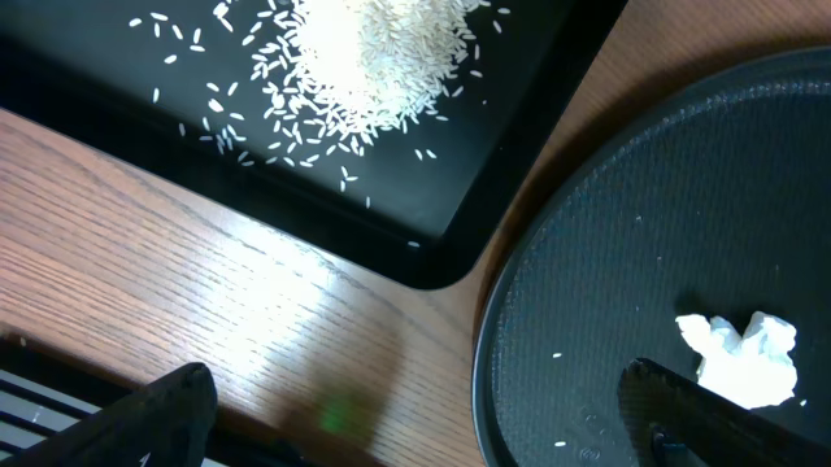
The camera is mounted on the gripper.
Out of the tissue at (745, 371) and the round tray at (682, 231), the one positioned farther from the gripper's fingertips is the tissue.
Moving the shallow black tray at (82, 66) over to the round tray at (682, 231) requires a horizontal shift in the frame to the right.
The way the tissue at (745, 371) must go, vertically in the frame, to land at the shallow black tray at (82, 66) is up.
